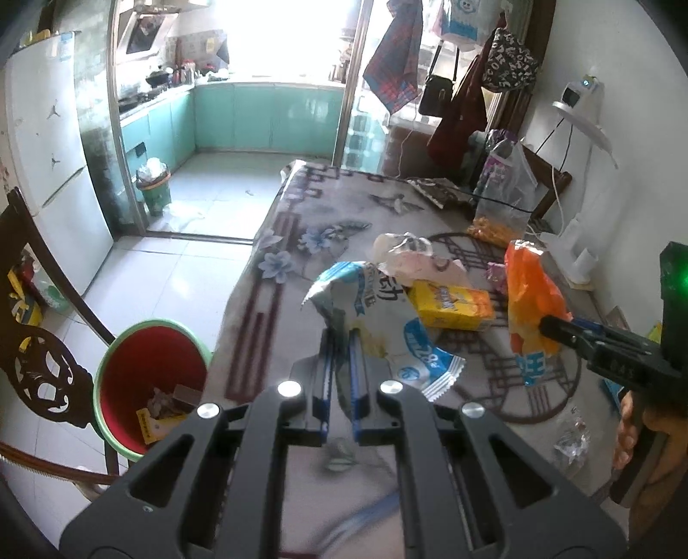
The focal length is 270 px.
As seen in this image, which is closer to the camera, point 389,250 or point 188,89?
point 389,250

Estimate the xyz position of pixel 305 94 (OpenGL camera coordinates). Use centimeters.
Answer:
(-33.1, 158.1, -199.3)

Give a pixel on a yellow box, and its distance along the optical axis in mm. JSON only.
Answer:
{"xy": [452, 308], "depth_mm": 347}

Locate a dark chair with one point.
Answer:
(38, 360)

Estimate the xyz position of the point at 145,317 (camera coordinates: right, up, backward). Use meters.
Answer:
(-0.965, -0.233, -1.018)

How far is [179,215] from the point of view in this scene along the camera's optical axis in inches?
60.80

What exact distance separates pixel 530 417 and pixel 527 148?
3.299ft

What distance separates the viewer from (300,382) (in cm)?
8.3

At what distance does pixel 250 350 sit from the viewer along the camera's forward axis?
0.973 ft

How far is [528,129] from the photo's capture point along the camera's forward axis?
808 mm

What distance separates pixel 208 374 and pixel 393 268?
0.928ft

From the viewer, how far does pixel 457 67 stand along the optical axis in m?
0.763

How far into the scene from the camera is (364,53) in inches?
30.95

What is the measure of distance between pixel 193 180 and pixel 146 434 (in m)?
2.114

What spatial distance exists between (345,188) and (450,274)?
1.076ft

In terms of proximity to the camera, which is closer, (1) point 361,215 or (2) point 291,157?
(1) point 361,215

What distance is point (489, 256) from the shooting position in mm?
519

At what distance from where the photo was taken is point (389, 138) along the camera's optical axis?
1.089 m

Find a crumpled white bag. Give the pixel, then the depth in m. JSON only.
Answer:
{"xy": [408, 253], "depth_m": 0.371}

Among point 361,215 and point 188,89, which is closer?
point 361,215
